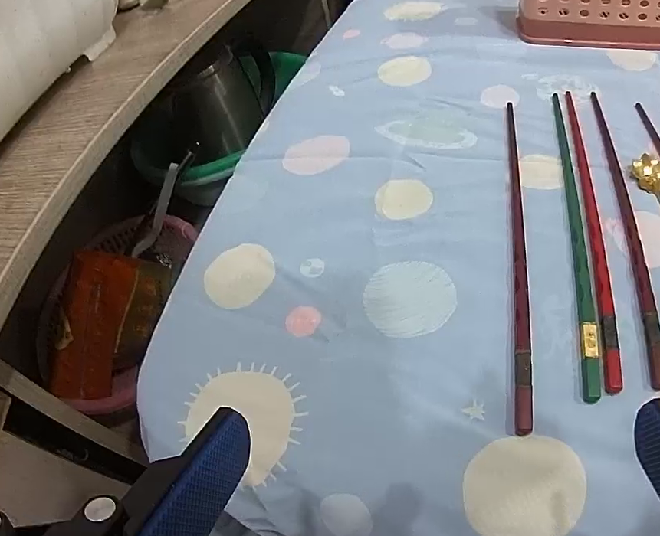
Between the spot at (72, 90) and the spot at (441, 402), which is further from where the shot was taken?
spot at (72, 90)
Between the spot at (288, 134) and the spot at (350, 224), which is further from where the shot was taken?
spot at (288, 134)
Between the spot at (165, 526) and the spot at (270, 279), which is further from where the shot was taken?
spot at (270, 279)
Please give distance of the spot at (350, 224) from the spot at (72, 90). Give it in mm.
331
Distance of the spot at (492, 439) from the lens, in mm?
187
